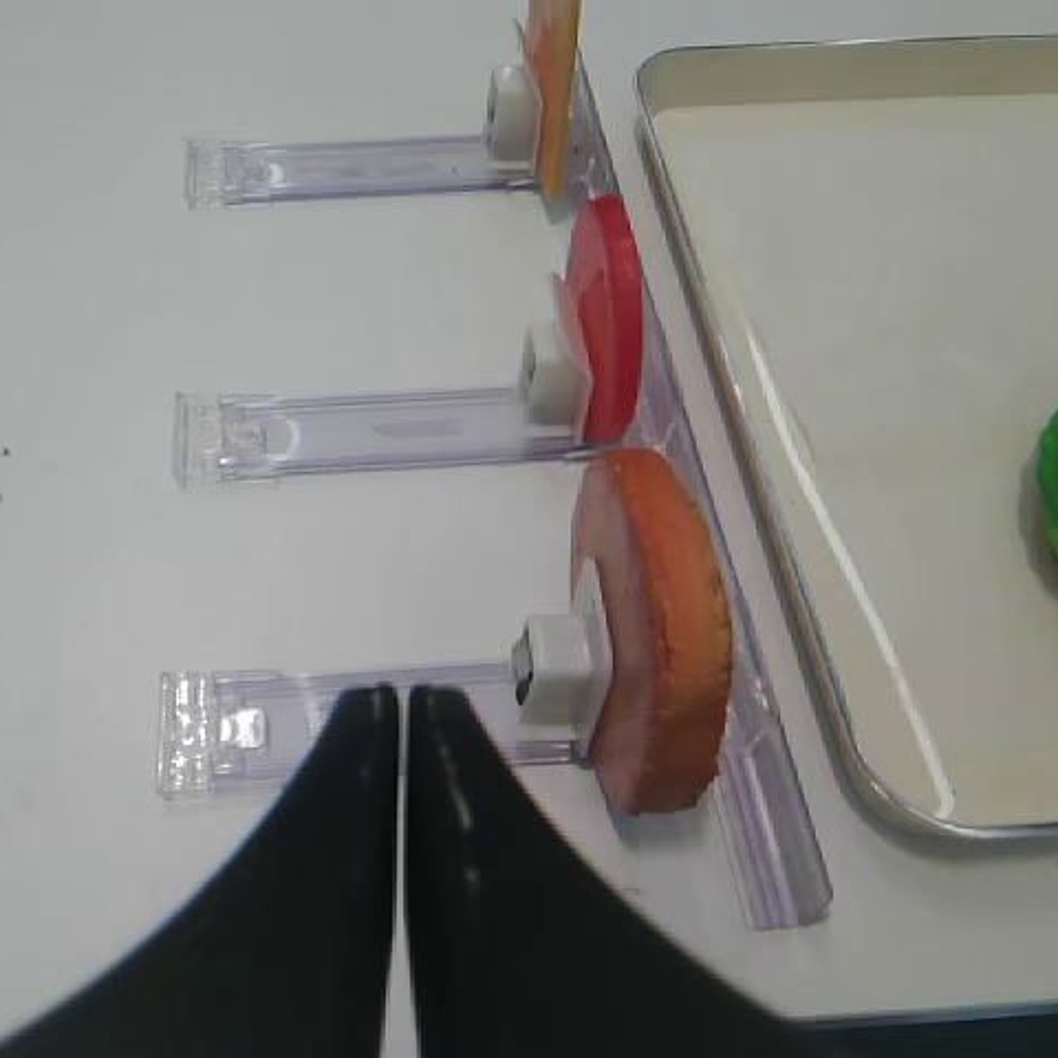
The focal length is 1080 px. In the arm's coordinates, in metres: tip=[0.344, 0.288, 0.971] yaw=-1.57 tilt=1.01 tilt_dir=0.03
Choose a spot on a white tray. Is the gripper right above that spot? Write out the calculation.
White tray: at (884, 203)
Going straight down, the gripper lands at: (426, 1044)
Gap right in the picture ≈ 0.200 m
Gap up in the picture ≈ 0.312 m
Picture right, in the arm's axes = (cos(yaw), sin(yaw)) = (cos(-1.57), sin(-1.57)) = (0.001, -1.000)
Picture up, in the arm's axes = (-sin(yaw), cos(yaw)) = (1.000, 0.001)
Move = gap right * picture right + gap up * picture up = 0.200 * (0.001, -1.000) + 0.312 * (1.000, 0.001) = (0.312, -0.200) m
Target = tip + move = (0.344, 0.288) + (0.312, -0.200) = (0.656, 0.088) m
Distance to move = sqrt(0.312^2 + (-0.200)^2) = 0.371 m
Lined up (within 0.02 m)? 0.371 >= 0.02, so no
